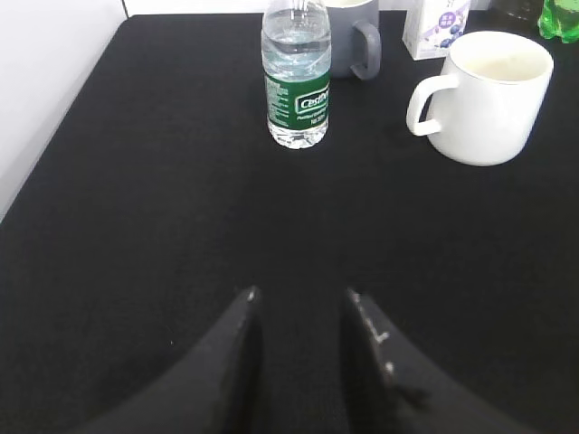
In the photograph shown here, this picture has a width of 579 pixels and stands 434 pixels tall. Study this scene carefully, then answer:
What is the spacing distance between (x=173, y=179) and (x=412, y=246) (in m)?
0.210

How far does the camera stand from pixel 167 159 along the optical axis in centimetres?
41.0

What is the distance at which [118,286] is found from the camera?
1.053ft

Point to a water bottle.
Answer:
(297, 77)

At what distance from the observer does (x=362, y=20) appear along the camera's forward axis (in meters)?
0.445

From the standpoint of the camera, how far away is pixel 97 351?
0.289 m

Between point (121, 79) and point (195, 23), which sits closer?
point (121, 79)

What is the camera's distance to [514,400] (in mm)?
264

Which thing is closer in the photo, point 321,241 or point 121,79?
point 321,241

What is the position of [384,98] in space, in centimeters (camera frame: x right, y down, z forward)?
(9.9, -10.9, 46.7)

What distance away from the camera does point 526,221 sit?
1.154 ft

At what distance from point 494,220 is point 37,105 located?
45.7 cm

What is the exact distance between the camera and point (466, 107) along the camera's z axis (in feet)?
1.199

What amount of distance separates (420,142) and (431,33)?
156 millimetres

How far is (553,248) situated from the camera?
335 mm

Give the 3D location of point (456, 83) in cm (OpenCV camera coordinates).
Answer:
(13.5, -9.6, 36.2)

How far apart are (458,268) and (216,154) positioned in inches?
9.04
